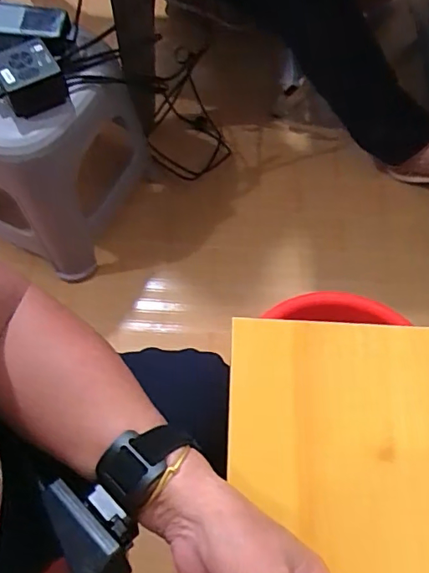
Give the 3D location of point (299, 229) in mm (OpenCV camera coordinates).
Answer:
(160, -106, 965)

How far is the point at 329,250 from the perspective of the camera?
952 mm

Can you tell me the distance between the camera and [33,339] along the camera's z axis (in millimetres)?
327

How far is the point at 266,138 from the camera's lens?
3.397ft

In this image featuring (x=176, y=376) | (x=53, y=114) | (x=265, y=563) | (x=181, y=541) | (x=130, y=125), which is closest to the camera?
(x=265, y=563)

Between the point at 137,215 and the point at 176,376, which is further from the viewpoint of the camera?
the point at 137,215

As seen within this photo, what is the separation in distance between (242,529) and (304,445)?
9.1 centimetres

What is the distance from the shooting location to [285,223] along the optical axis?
96.9 centimetres

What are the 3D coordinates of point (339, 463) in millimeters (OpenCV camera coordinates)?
(84, 119, 338)

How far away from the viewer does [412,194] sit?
996 mm

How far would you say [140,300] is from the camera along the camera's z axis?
0.88m

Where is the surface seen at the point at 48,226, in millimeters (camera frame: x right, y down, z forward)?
(-249, -89, 768)

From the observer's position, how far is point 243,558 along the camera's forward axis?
10.06 inches

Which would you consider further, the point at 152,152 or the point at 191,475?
the point at 152,152

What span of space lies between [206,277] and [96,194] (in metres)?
0.24

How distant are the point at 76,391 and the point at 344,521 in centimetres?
19.3

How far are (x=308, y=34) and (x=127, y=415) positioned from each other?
0.96 m

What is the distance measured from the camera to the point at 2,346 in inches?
12.70

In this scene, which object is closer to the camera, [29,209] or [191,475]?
[191,475]

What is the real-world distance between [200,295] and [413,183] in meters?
0.47

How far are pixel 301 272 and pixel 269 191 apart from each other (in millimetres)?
172

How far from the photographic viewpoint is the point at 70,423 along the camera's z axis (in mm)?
313

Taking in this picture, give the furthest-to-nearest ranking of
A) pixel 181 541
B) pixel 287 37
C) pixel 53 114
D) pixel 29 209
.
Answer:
pixel 287 37 > pixel 29 209 > pixel 53 114 > pixel 181 541
